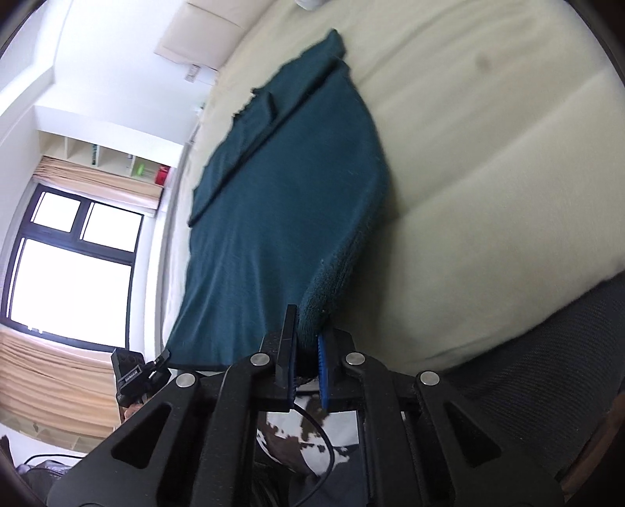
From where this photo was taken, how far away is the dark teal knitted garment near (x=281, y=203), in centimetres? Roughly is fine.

About 29 centimetres.

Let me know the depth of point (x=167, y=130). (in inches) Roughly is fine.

About 67 inches.

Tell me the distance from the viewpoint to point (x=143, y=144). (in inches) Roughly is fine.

About 66 inches.

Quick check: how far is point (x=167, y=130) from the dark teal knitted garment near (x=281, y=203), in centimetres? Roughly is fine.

About 215 centimetres.

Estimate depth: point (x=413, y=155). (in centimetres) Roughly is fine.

About 17 centimetres.

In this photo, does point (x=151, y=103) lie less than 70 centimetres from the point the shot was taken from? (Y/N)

N.

